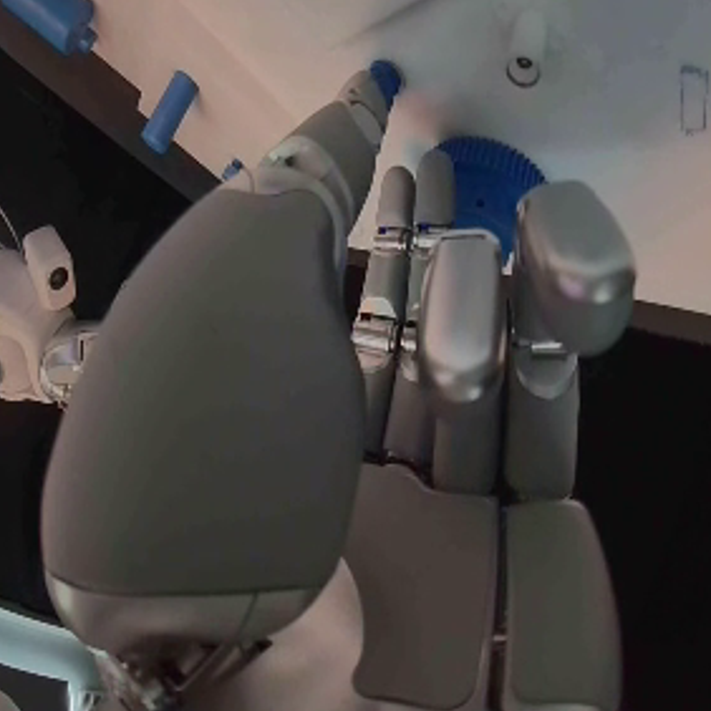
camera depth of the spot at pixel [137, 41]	0.142 m
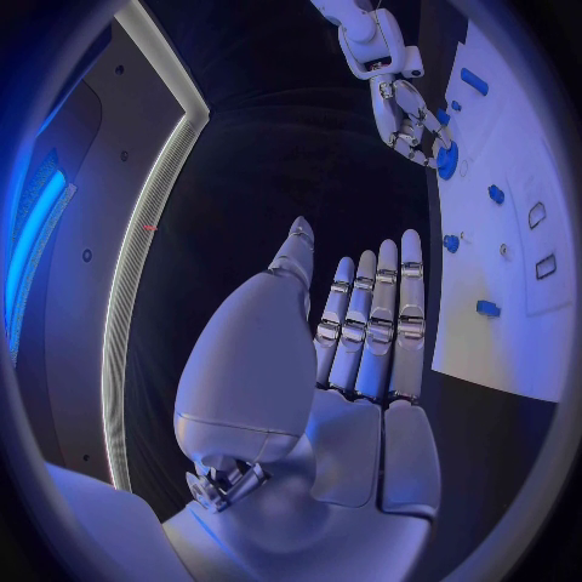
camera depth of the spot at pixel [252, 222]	0.692 m
